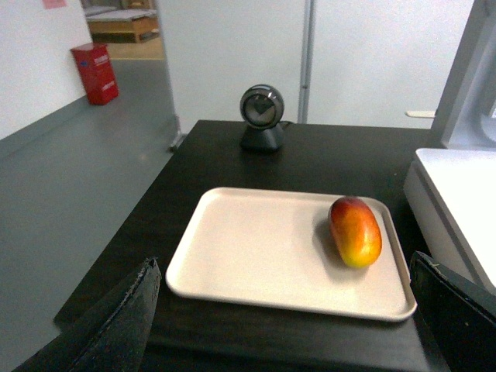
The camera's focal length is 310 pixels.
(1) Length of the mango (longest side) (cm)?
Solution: It measures roughly 10.1 centimetres.
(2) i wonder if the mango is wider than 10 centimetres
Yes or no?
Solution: no
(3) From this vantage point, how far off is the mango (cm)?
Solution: The depth is 38.6 centimetres.
